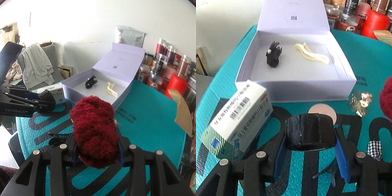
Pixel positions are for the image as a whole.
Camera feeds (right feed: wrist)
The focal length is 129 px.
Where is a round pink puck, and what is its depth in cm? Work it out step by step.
Location: (325, 110)
Edges: (311, 106), (336, 117)
Size in pixels = √((336 − 311)² + (117 − 106)²) = 27 px
Physical size ≈ 4.9 cm
Depth = focal length × physical size ÷ size in pixels = 129 × 4.9 ÷ 27 = 23.4 cm
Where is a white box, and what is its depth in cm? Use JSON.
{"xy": [292, 90], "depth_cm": 23.1}
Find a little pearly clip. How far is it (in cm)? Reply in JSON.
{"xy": [361, 100], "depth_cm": 23.4}
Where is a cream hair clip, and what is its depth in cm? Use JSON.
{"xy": [311, 55], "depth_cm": 33.5}
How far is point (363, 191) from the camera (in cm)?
4.8
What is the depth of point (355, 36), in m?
0.436
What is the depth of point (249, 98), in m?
0.164
